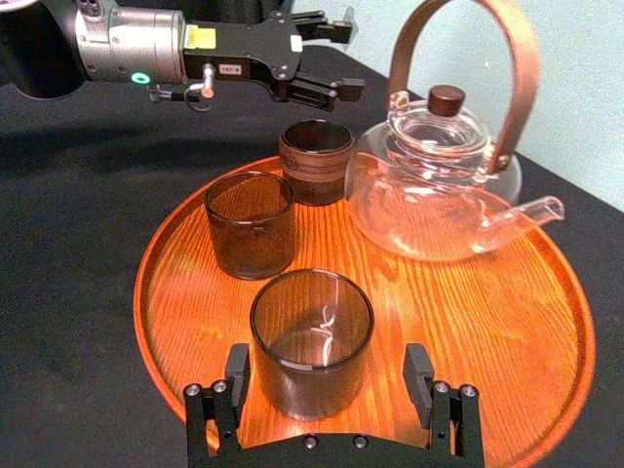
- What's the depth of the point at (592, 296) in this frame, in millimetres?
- 294 millimetres.
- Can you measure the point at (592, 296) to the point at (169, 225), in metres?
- 0.349 metres.
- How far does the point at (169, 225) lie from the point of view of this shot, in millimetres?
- 334 millimetres.
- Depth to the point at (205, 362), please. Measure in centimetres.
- 24.4 centimetres.
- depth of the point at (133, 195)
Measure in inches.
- 15.3 inches.
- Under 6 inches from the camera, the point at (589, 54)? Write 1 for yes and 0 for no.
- 0
